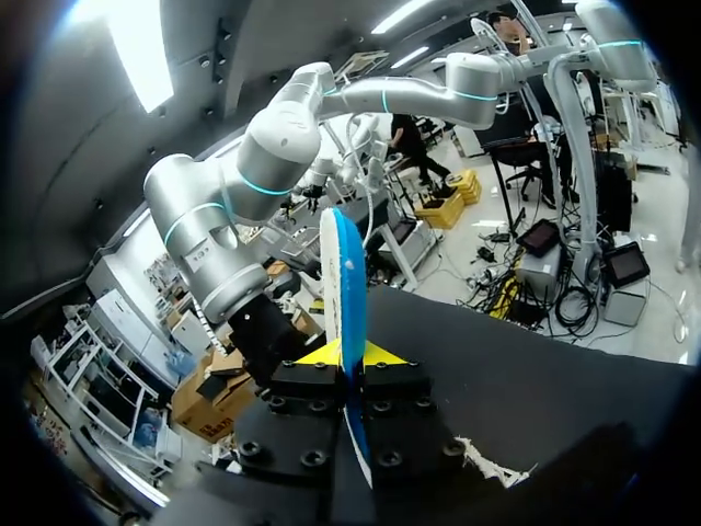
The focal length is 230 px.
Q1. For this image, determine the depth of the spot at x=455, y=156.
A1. 403 cm

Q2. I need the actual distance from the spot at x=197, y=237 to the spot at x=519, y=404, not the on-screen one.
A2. 51 cm

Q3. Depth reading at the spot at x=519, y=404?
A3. 24 cm

